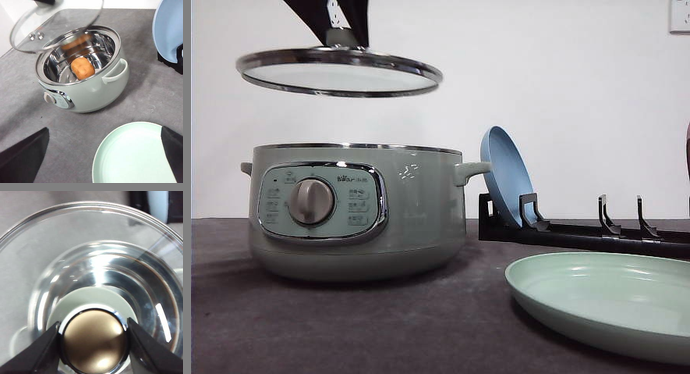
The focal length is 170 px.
whether point (136, 76) is farther from the viewer than point (76, 147)
yes

Which of point (175, 150) and point (86, 132) is the camera farther from? Tell me briefly.
That would be point (86, 132).

What is the distance between the camera and the potato at (82, 67)? Report lengths in m. Tell me briefly.
About 0.473 m from the camera.

From the potato at (82, 67), how far is point (136, 76)? Report lengths in m. Tell me briefly.
Roughly 0.169 m in a straight line.

